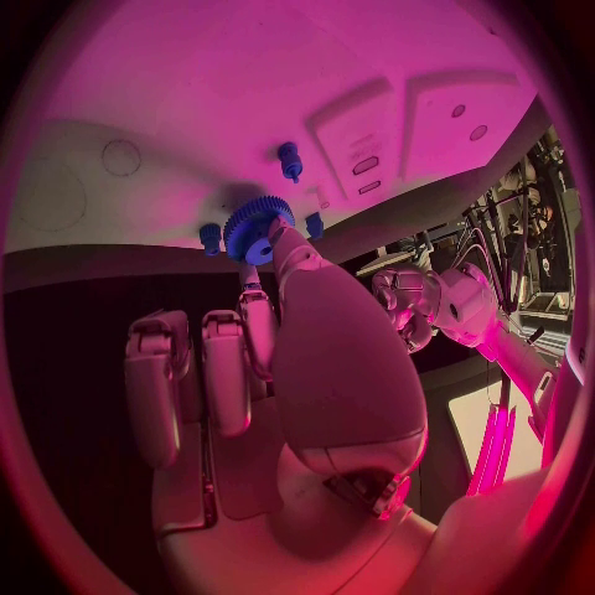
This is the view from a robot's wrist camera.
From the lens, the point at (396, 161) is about 0.115 meters away.
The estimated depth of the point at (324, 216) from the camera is 0.205 meters.
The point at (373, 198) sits 0.178 meters from the camera.
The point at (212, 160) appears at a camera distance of 0.082 meters.
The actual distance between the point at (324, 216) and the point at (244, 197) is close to 0.114 meters.
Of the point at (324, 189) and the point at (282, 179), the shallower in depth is the point at (282, 179).
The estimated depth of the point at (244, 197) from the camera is 0.128 meters.
